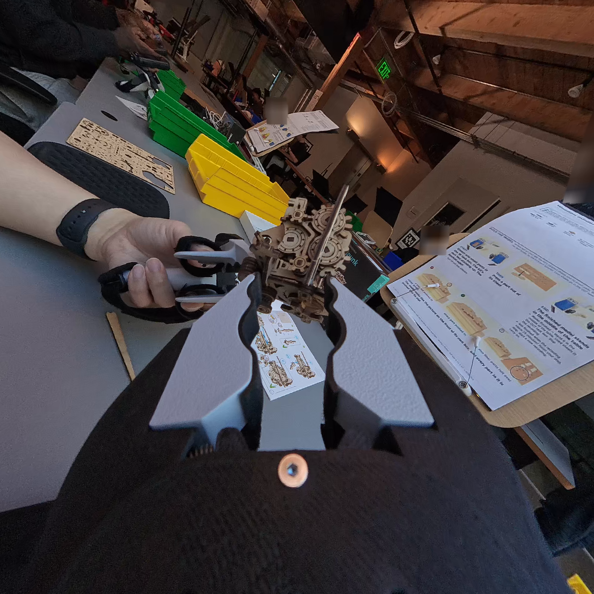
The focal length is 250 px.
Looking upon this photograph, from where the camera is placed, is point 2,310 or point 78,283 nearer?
point 2,310

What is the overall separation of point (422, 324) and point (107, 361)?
1.618ft

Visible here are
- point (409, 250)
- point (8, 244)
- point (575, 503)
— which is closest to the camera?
point (8, 244)

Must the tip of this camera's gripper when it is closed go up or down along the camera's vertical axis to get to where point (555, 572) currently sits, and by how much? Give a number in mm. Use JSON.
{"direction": "down", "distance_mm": 59}

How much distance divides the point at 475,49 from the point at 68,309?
556.5 centimetres

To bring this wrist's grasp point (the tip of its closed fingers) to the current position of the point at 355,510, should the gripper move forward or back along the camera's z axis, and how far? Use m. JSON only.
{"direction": "back", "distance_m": 0.108}

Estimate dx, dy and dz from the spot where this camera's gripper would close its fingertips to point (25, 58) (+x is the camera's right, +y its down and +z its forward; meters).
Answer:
(-0.775, -0.670, 0.561)

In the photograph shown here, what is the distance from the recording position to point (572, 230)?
47.1cm

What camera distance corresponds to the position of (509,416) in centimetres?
37.7

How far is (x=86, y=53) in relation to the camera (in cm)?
79.4

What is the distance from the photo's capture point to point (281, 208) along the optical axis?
2.338ft

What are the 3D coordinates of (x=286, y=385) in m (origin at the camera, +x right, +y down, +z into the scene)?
(-0.015, 0.126, 0.355)

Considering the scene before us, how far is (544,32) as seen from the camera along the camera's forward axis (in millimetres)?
2487

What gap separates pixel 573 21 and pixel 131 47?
388.7 centimetres

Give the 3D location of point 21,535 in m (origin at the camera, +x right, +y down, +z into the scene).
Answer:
(-0.143, 0.124, 0.129)

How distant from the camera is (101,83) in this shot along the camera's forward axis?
794 mm

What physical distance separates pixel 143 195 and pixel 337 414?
499mm

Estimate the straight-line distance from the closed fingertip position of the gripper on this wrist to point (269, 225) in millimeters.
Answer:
617

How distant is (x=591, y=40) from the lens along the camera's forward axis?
2.222 meters

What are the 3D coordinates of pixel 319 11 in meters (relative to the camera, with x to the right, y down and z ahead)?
(0.348, -4.486, 3.917)

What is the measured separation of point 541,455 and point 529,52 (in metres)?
4.459

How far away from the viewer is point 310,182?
289.3 centimetres

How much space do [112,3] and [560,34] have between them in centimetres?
411.5

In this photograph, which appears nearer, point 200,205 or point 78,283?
point 78,283

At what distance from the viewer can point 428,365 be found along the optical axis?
0.078m

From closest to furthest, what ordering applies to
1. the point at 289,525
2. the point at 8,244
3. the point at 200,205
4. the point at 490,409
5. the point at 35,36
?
the point at 289,525 < the point at 8,244 < the point at 490,409 < the point at 200,205 < the point at 35,36

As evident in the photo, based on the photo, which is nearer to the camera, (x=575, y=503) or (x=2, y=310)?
(x=2, y=310)
